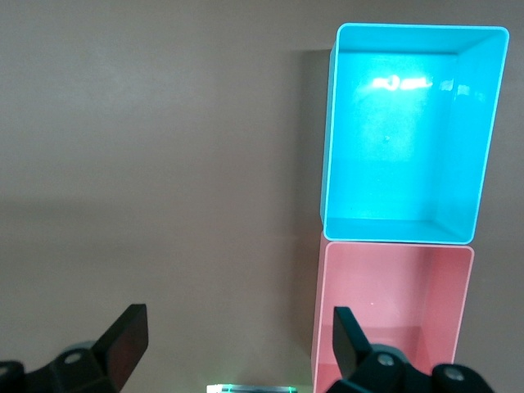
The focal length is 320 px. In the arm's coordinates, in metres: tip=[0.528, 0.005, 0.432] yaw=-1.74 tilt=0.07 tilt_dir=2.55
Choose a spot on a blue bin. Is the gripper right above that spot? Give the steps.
Blue bin: at (327, 147)
Going straight down, the gripper lands at: (262, 187)
Gap right in the picture: about 0.107 m
Gap up in the picture: about 0.073 m
Picture right, in the arm's axes = (cos(yaw), sin(yaw)) = (cos(-1.74), sin(-1.74)) = (-0.168, -0.986)
Picture up, in the arm's axes = (-sin(yaw), cos(yaw)) = (0.986, -0.168)
Move = gap right * picture right + gap up * picture up = 0.107 * (-0.168, -0.986) + 0.073 * (0.986, -0.168) = (0.054, -0.118) m
Target = tip + move = (0.528, 0.005) + (0.054, -0.118) = (0.582, -0.113) m
Length of the move = sqrt(0.054^2 + (-0.118)^2) = 0.130 m
Lined up (within 0.02 m)? 0.130 >= 0.02, so no
